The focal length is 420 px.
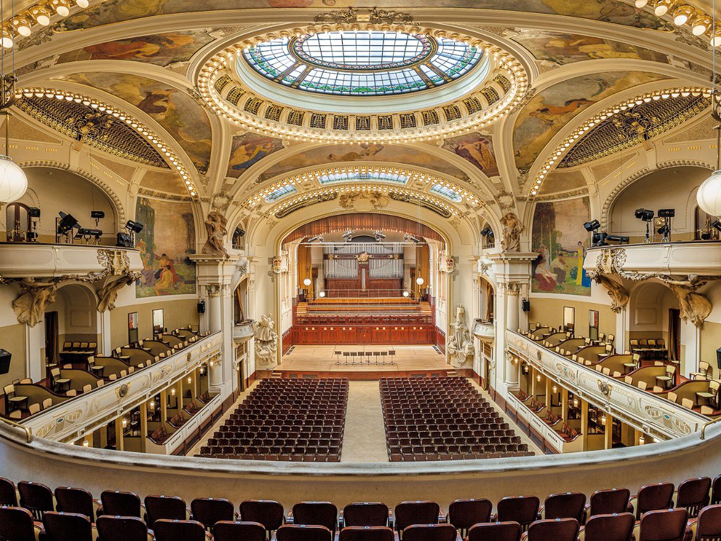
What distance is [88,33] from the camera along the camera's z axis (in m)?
6.63

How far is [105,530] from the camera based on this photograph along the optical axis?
3.59 meters

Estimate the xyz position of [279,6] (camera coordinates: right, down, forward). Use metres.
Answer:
(-1.27, -4.15, 6.54)

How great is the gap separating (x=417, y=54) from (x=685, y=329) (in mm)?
10816

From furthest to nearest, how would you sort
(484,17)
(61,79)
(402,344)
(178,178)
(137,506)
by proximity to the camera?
(402,344) → (178,178) → (61,79) → (484,17) → (137,506)

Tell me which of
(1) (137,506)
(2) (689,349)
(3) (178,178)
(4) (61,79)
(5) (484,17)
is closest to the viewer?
(1) (137,506)

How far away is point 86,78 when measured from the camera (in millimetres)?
9940

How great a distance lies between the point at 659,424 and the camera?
28.0 feet

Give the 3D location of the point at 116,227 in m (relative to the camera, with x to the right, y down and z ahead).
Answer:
(-8.73, -1.55, 14.87)

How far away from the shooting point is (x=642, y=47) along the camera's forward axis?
22.6 feet

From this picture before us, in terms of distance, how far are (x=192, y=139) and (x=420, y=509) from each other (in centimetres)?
1348

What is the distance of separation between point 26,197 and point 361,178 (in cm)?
1230

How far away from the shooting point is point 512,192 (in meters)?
15.9

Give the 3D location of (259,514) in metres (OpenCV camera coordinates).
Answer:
(-0.98, 2.35, 4.00)

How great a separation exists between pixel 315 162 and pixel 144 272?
7.72 metres

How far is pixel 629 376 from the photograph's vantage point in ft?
33.5

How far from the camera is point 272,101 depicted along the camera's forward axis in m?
12.7

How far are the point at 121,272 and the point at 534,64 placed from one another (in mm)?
12205

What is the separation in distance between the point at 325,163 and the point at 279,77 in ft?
14.0

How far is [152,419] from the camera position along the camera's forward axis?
14.4 metres

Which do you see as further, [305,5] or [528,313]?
[528,313]

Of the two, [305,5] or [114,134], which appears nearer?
[305,5]

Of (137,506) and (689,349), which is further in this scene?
(689,349)
